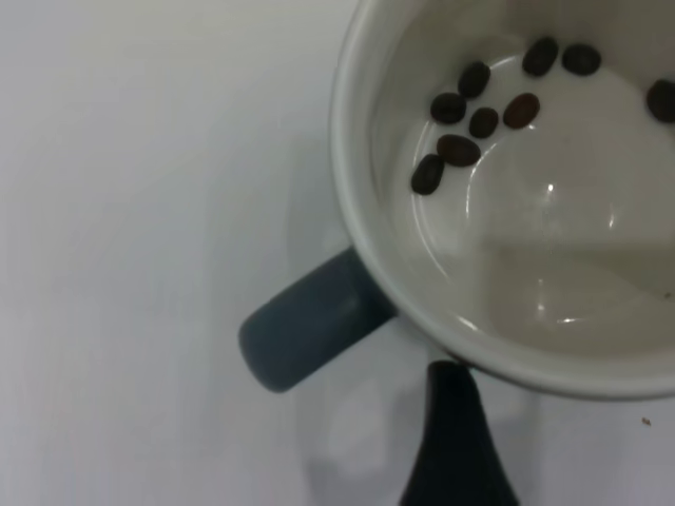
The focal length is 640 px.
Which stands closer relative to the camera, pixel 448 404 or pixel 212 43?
pixel 448 404

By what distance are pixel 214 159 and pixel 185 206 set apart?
1.8 centimetres

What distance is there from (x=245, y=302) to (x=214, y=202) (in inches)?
1.36

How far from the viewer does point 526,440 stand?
0.19 m

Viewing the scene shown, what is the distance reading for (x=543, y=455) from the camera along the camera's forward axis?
0.612 ft

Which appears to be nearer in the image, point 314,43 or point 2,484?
point 314,43

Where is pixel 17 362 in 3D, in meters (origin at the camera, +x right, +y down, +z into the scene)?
(-0.115, 0.036, 0.229)

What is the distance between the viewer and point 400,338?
197mm

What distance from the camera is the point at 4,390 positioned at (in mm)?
230

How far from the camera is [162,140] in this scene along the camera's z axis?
21.9 centimetres

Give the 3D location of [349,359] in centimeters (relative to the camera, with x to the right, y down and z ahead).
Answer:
(0.2, 3.1, 20.2)

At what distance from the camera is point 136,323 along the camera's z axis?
21.9cm

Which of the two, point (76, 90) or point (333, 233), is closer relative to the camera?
point (333, 233)

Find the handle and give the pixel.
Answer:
(306,327)

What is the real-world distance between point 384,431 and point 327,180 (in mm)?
80

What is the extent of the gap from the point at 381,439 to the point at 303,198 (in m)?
0.08

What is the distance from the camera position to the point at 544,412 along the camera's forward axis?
0.19 meters

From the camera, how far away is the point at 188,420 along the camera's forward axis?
0.21m
